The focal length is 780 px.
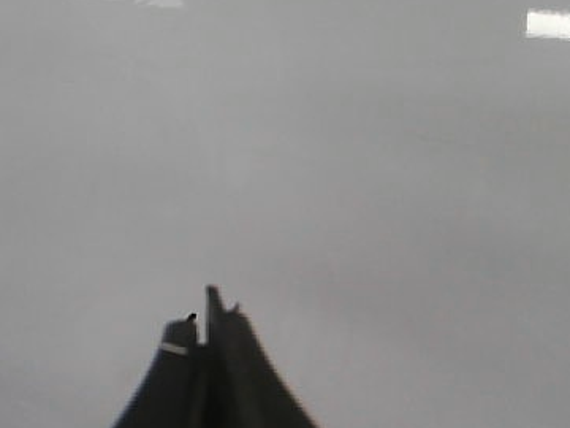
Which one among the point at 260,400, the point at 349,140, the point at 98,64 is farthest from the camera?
the point at 98,64

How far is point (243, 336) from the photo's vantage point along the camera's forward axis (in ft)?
0.353

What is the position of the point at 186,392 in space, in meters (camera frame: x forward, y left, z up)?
(0.091, 0.011, -0.020)

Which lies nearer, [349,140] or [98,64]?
[349,140]

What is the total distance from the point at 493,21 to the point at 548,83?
1.38 inches

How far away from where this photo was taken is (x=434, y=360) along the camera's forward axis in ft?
1.242

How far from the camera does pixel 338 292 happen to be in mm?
389

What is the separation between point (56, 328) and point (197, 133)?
0.487ft

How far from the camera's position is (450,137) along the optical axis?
14.15 inches

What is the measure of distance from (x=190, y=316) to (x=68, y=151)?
0.115 metres

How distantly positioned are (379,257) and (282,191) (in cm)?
5.6

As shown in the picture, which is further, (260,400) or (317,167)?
(317,167)

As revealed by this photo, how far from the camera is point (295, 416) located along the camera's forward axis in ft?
0.288

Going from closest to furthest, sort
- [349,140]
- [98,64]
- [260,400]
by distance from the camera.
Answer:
[260,400], [349,140], [98,64]

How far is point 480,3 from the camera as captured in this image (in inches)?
13.66

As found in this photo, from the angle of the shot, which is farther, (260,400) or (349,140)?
(349,140)

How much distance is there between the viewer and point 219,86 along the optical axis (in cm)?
39.3

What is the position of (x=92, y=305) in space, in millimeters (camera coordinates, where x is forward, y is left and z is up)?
(439, 109, -52)

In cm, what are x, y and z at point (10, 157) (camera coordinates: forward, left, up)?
(44.3, 16.1, 3.3)

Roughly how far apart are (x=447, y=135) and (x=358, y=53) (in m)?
0.055

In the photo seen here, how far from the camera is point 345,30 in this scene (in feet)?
1.207

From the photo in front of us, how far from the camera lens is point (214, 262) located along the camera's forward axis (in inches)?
16.09
